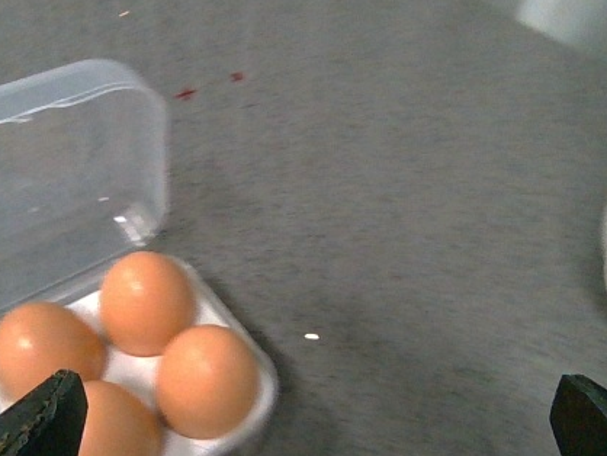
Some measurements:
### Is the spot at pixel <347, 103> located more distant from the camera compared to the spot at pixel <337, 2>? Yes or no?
No.

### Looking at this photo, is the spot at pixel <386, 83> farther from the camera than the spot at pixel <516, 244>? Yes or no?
Yes.

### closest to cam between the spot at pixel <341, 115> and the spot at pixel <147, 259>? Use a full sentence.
Of the spot at pixel <341, 115> and the spot at pixel <147, 259>, the lower depth value goes to the spot at pixel <147, 259>.

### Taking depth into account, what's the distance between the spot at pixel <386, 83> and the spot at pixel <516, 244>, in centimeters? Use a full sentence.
Measured point to point, the spot at pixel <386, 83> and the spot at pixel <516, 244> are 17.8 cm apart.

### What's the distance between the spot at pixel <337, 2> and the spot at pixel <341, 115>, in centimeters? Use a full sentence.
The segment joining the spot at pixel <337, 2> and the spot at pixel <341, 115> has a length of 18.3 cm.

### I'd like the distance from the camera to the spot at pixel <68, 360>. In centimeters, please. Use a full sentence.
Looking through the camera, the spot at pixel <68, 360> is about 21.1 cm away.

